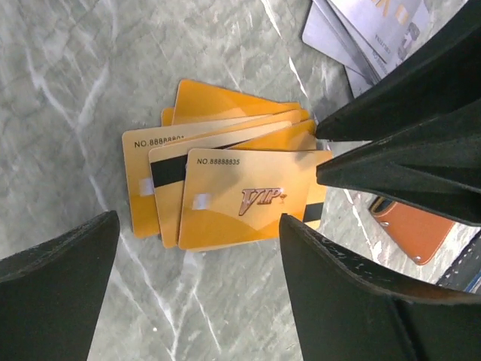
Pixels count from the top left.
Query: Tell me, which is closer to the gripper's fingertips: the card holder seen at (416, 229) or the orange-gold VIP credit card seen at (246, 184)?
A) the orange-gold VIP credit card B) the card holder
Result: A)
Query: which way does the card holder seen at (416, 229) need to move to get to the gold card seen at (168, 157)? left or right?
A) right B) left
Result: B)
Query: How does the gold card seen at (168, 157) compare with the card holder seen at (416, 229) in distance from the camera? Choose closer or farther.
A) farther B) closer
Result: B)
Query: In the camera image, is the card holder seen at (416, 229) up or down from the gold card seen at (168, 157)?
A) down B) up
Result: A)
